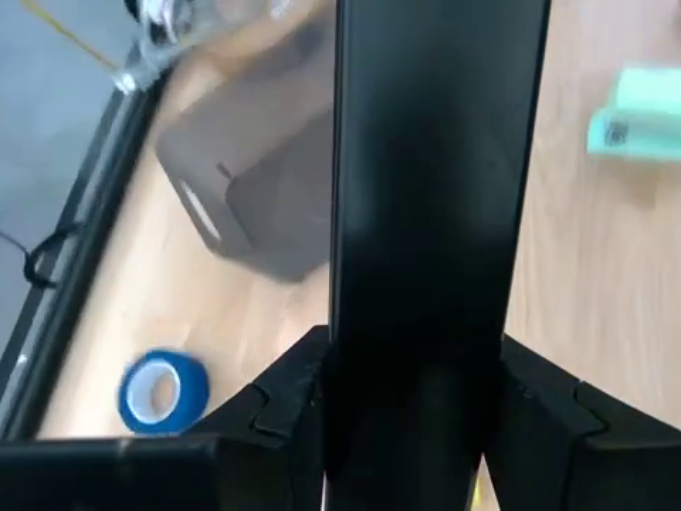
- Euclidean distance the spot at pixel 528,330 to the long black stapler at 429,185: 0.249 metres
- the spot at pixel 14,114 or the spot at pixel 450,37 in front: The spot at pixel 450,37
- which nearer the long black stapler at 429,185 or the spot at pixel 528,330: The long black stapler at 429,185
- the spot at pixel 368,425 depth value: 0.085 metres
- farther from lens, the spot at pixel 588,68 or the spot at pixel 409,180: The spot at pixel 588,68
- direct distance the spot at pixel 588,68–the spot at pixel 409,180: 0.353 metres
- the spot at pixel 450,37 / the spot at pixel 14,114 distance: 2.445 metres
